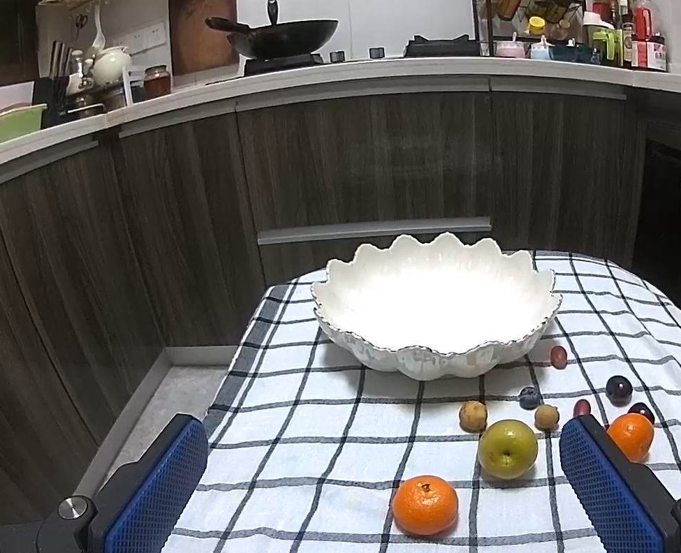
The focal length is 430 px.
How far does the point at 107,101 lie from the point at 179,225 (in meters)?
0.688

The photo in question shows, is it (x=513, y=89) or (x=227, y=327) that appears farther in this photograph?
(x=227, y=327)

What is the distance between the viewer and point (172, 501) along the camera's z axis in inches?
3.32

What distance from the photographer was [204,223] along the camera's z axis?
106.8cm

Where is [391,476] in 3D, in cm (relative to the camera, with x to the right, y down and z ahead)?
(3.9, 16.1, 31.7)

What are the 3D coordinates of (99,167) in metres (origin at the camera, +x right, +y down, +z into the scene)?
(-0.623, -0.284, 0.954)

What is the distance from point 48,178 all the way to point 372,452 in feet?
2.891

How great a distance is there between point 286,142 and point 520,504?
0.882 metres

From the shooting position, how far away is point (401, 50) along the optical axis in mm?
1311

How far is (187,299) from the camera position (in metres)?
1.178

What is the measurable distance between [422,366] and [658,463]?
234mm

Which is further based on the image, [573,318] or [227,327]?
[227,327]

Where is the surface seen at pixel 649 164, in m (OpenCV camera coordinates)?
(0.725, -0.281, 0.803)

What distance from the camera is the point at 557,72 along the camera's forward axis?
787 millimetres

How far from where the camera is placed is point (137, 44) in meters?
1.339

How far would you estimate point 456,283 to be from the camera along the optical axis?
1.884ft

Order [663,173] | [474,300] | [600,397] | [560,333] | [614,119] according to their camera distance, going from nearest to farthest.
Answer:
[600,397], [560,333], [474,300], [663,173], [614,119]

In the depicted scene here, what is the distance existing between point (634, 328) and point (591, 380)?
0.121 metres

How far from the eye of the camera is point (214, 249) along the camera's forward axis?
1099 mm

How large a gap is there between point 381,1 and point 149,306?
1.230 metres

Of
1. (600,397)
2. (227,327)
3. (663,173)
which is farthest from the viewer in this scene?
(227,327)

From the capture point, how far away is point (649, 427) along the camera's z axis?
263 millimetres

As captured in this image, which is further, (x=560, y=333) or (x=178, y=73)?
(x=178, y=73)
